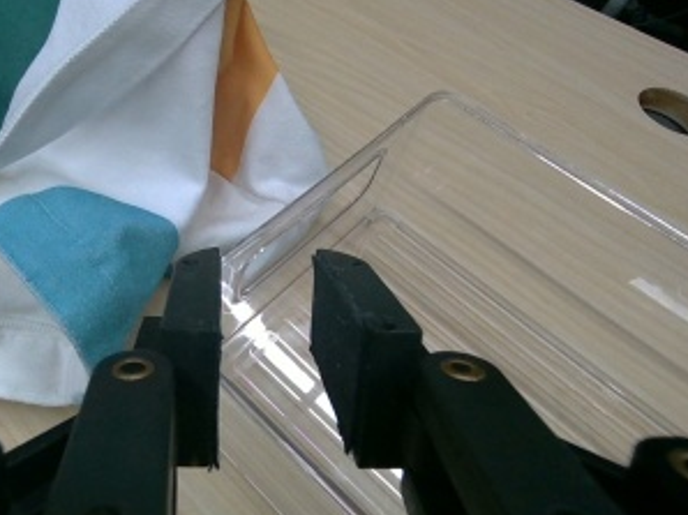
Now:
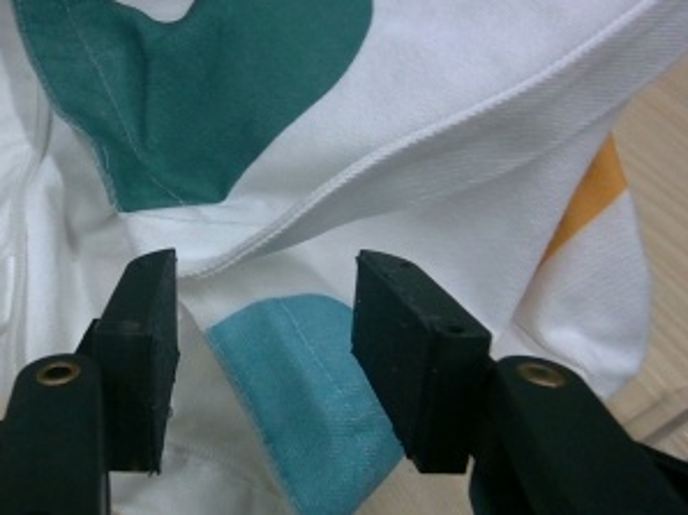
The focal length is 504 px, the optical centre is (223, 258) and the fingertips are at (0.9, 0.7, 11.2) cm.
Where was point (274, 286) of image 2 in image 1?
[25, 186]
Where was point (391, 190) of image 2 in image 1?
[81, 97]
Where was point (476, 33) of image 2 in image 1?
out of view
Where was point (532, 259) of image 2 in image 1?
[204, 127]
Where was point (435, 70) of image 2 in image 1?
[104, 14]
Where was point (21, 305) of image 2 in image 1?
out of view
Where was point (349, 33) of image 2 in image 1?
[48, 3]
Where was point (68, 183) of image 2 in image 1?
out of view
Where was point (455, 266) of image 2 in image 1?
[164, 147]
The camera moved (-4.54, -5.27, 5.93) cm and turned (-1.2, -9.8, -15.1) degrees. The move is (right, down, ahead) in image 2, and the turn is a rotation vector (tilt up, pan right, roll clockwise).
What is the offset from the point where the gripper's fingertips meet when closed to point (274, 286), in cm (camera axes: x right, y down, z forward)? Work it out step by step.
Match in image 1: (25, 186)
Lens distortion: small
Without the rotation = (25, 186) rotated by (1.2, 9.8, 15.1) degrees = (143, 143)
Disparity in y = 143 - 286 = -143 px
Pixels from centre = 143 - 258 = -115 px
Depth = (focal length * move down - pixels from centre * move ahead) / disparity = (504 * (-5.27) - (-115) * 5.93) / (-143) = (-2656.08 - (-681.95)) / (-143) = -1974.13 / (-143) = 13.8 cm
Right of the camera = (x - centre x) * depth / focal length = (274 - 223) * 13.8 / 504 = 1.4 cm
Down from the camera = (y - centre y) * depth / focal length = (286 - 258) * 13.8 / 504 = 0.8 cm
From the fingertips = (right, down, depth) - fingertips = (1.4, 0.8, 13.8) - (0.9, 0.7, 11.2) = (0.5, 0.1, 2.6) cm
Would closing now pinch that exact spot? no
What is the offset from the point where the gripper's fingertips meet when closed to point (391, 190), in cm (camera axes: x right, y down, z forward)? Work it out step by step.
Match in image 1: (81, 97)
Lens distortion: small
Without the rotation = (81, 97) rotated by (1.2, 9.8, 15.1) degrees = (216, 70)
Disparity in x = 216 - 391 = -175 px
Pixels from centre = 216 - 223 = -7 px
Depth = (focal length * move right - pixels from centre * move ahead) / disparity = (504 * (-4.54) - (-7) * 5.93) / (-175) = (-2288.16 - (-41.51)) / (-175) = -2246.65 / (-175) = 12.8 cm
Right of the camera = (x - centre x) * depth / focal length = (391 - 223) * 12.8 / 504 = 4.3 cm
Down from the camera = (y - centre y) * depth / focal length = (190 - 258) * 12.8 / 504 = -1.7 cm
From the fingertips = (right, down, depth) - fingertips = (4.3, -1.7, 12.8) - (0.9, 0.7, 11.2) = (3.4, -2.4, 1.6) cm
Would closing now pinch that exact spot? no
